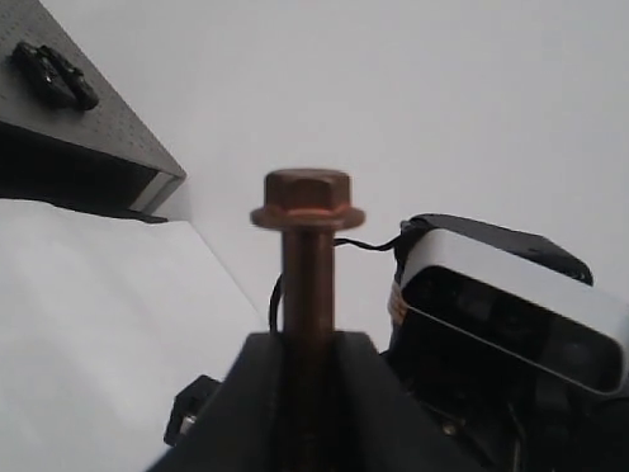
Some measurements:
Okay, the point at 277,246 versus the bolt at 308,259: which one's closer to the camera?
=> The closer one is the bolt at 308,259.
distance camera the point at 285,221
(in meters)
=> 0.103 m from the camera.
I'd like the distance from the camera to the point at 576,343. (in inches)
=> The depth is 8.1 in.
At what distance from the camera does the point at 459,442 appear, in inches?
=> That's 8.0 in.
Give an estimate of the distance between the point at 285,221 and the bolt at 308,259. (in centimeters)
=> It's about 0.8 cm.
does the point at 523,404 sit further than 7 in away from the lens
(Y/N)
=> Y
